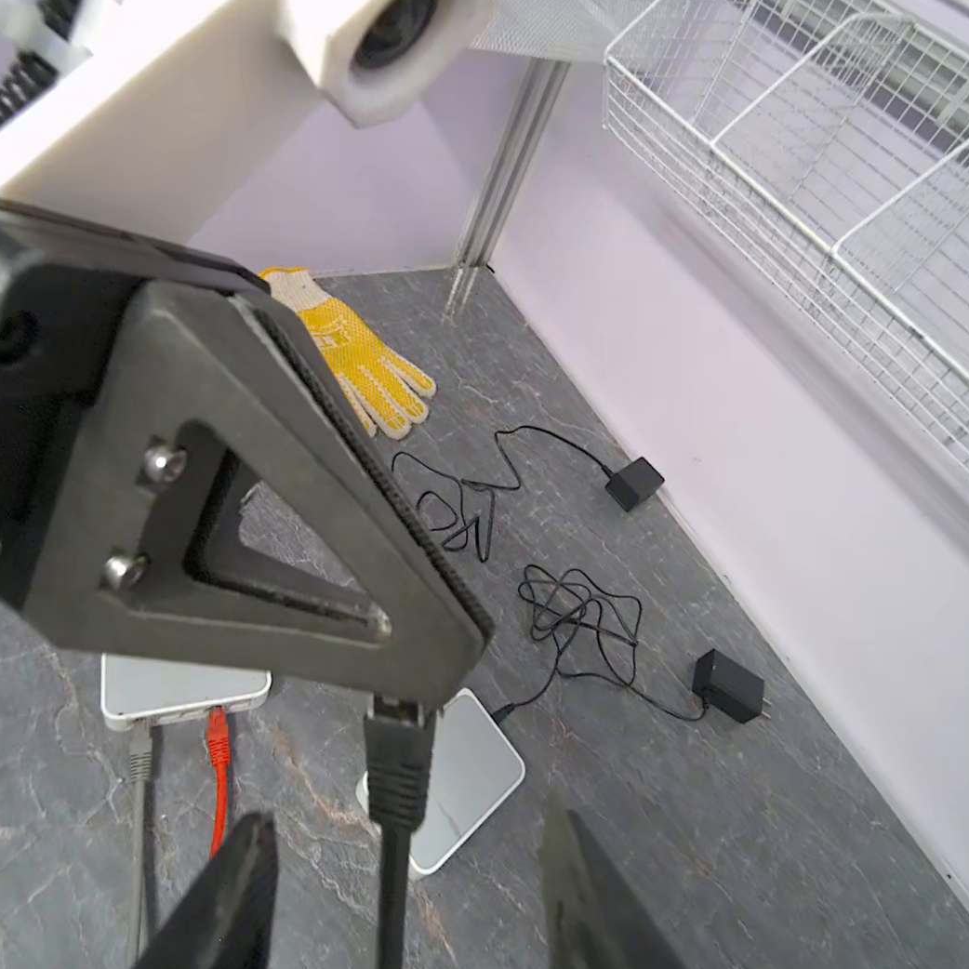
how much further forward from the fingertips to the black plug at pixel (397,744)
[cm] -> ~2.6 cm.
